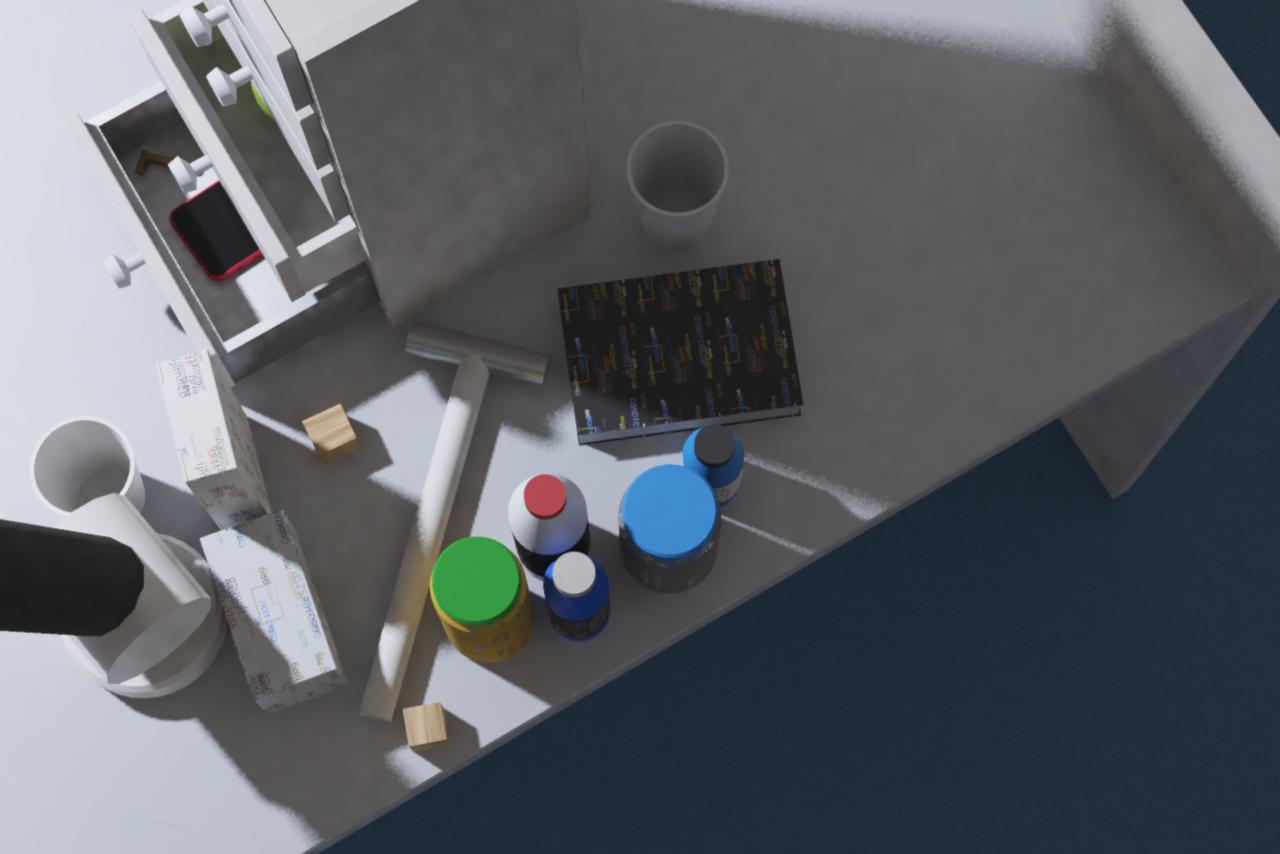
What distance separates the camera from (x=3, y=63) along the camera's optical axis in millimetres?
1981

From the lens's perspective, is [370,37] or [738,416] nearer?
[370,37]

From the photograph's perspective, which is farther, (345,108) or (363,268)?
(363,268)

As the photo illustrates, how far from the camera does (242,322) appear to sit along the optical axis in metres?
1.906

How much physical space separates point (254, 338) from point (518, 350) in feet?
0.666

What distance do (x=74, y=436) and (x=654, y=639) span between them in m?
0.460

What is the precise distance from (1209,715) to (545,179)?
1.044 metres

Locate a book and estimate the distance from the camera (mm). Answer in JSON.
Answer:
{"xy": [680, 352], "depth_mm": 1882}

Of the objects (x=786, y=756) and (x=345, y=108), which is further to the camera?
(x=786, y=756)

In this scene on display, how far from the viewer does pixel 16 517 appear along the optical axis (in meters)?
1.881

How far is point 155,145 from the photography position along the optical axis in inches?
76.60

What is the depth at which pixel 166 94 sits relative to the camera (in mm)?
1894

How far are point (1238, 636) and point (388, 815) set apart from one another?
88.4cm

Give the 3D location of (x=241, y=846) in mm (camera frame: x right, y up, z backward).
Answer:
(-296, -311, -1814)

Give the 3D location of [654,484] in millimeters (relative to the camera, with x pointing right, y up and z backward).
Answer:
(10, -41, -1760)

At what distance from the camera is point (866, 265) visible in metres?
1.932

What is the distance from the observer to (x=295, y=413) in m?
1.902

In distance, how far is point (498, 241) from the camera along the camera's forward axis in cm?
187.7
